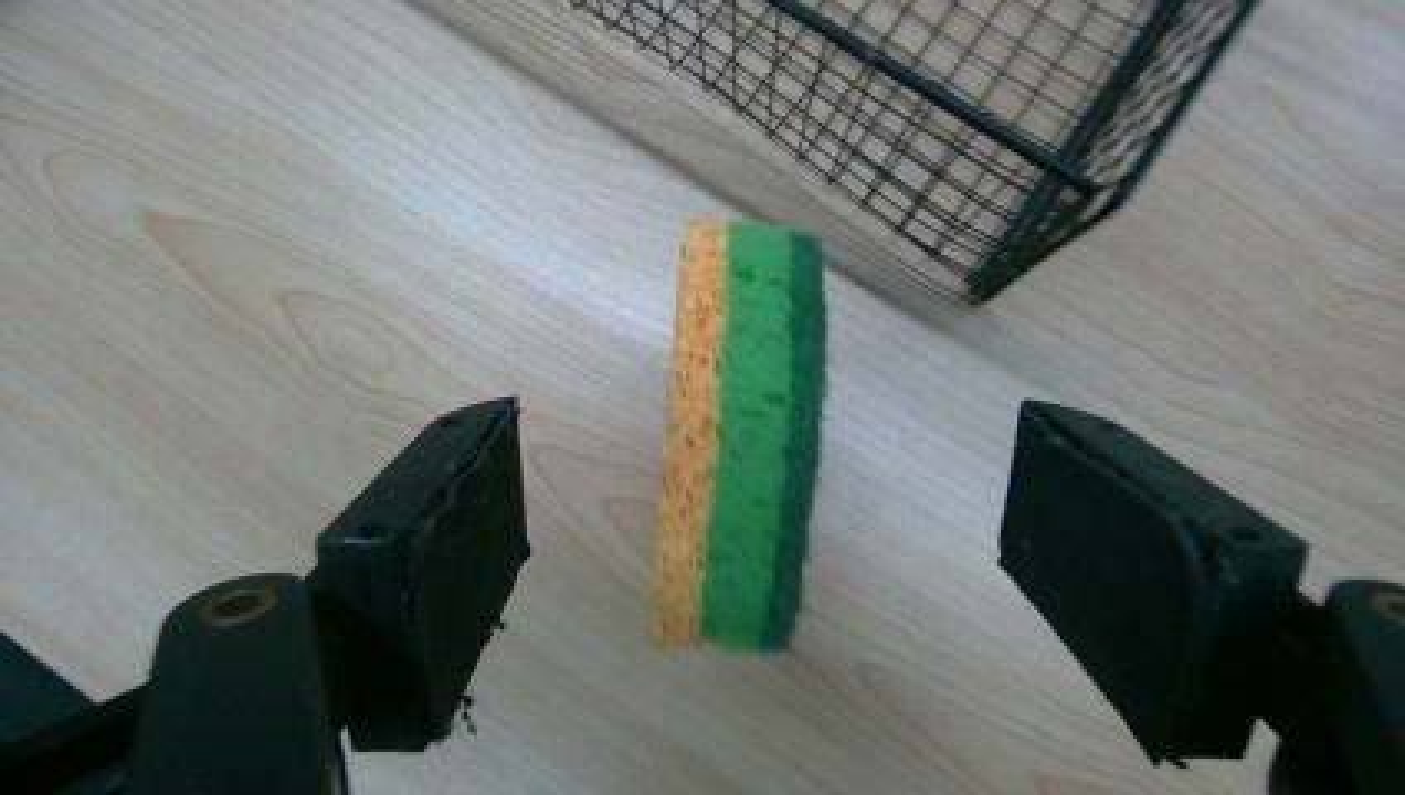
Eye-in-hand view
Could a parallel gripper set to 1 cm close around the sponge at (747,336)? No.
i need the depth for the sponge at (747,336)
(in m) Roughly 0.124 m.
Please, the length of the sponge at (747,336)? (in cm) Roughly 7.5 cm.
